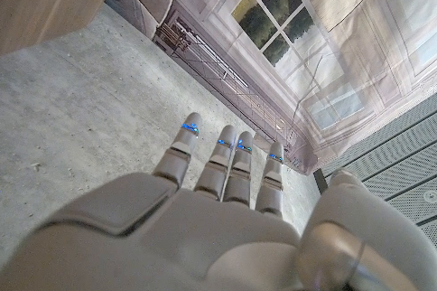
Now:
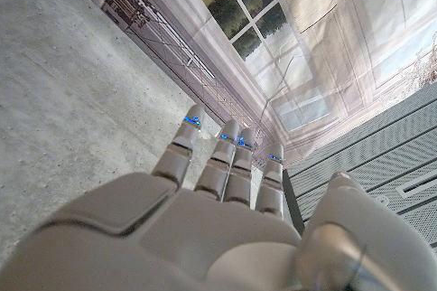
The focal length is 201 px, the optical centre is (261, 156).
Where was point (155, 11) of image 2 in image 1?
[195, 34]
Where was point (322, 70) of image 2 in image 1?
[354, 65]
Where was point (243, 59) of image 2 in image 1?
[273, 65]
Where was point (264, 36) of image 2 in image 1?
[293, 41]
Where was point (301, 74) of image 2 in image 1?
[331, 72]
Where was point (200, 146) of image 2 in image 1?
hidden
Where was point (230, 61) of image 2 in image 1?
[261, 69]
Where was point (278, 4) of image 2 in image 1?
[304, 8]
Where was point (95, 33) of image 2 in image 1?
[147, 62]
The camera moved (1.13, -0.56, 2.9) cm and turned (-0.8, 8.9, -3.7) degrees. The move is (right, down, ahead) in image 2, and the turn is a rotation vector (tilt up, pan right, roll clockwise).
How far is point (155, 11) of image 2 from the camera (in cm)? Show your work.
Same point in image 1: (195, 34)
Lens distortion: small, but non-square pixels can throw off triangulation
Estimated depth ≈ 50.0 cm
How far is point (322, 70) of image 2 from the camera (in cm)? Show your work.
Same point in image 1: (354, 65)
Lens distortion: small, but non-square pixels can throw off triangulation
Estimated depth ≈ 64.3 cm
